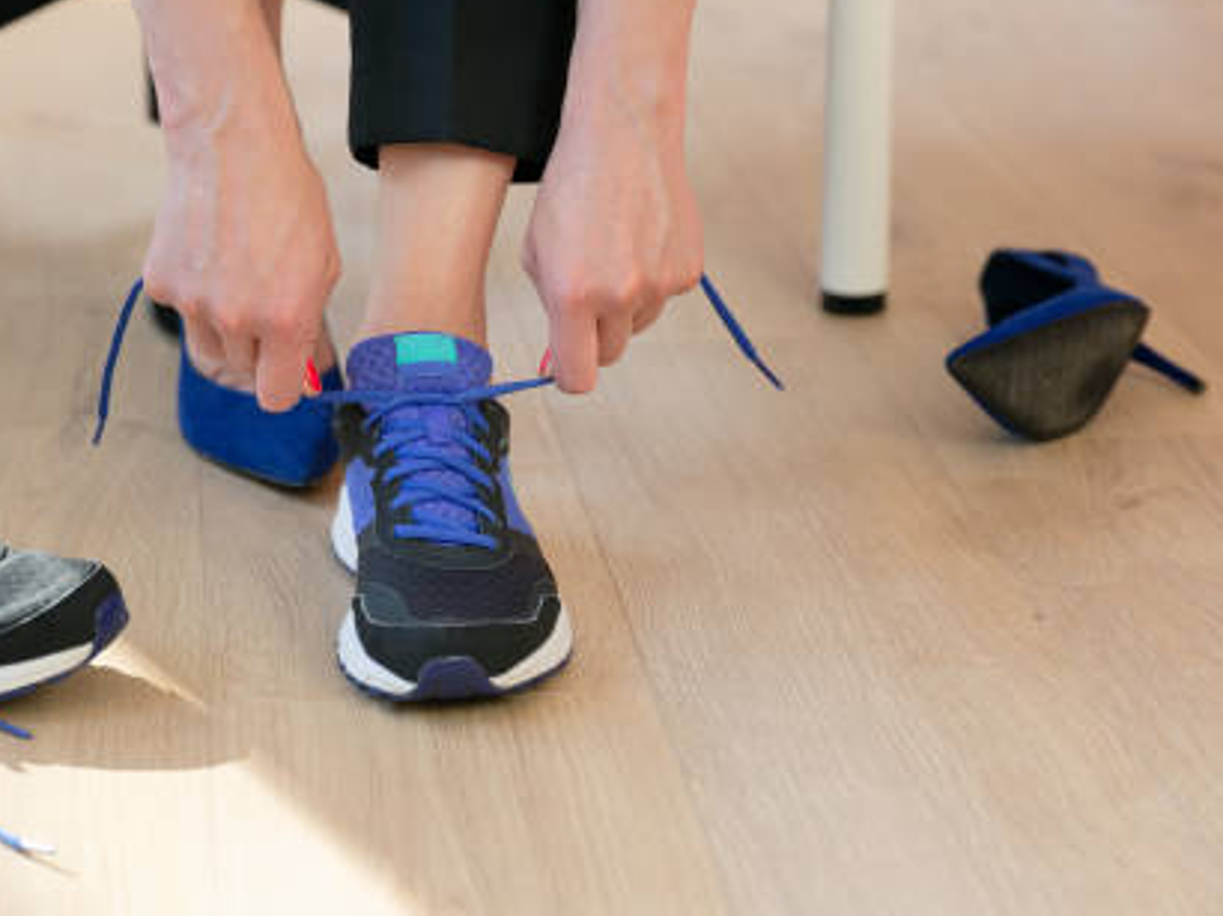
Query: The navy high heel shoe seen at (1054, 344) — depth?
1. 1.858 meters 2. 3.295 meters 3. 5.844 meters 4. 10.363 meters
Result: 1.
